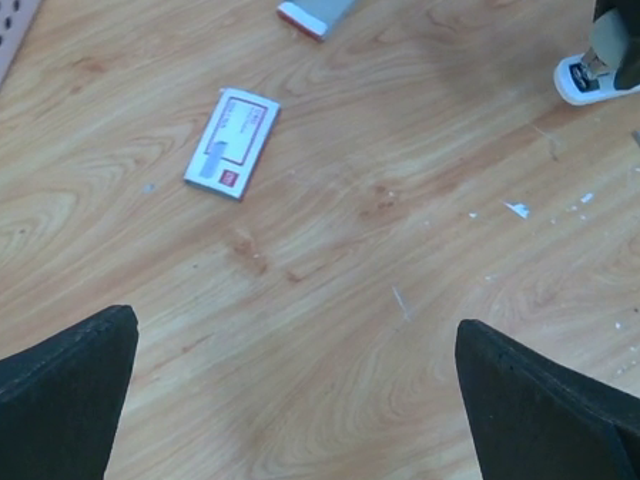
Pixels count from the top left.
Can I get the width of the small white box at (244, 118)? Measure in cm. 4.0 cm
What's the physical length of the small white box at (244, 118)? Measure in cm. 6.8 cm
